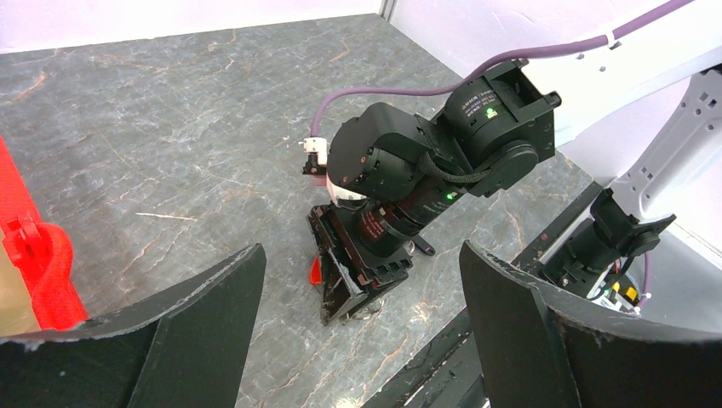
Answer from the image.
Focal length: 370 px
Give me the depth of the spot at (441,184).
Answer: 11.6 inches
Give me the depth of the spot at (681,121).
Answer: 15.3 inches
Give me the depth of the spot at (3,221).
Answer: 6.3 inches
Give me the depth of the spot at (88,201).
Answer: 17.1 inches
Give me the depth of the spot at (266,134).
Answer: 23.1 inches
